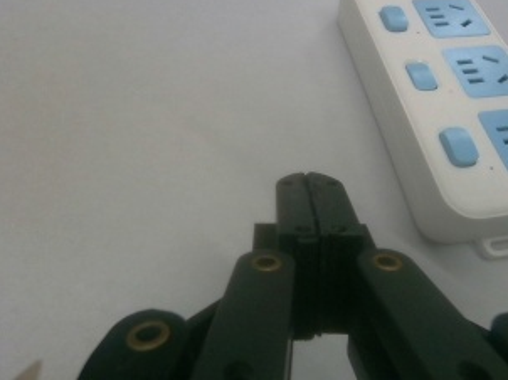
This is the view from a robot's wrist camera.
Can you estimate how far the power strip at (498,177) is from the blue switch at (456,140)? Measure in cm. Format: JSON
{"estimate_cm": 2.2}
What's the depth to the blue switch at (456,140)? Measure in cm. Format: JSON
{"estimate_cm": 15.1}
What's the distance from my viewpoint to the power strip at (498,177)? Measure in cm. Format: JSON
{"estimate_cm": 14.6}
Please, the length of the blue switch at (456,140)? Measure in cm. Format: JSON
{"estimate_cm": 1.8}
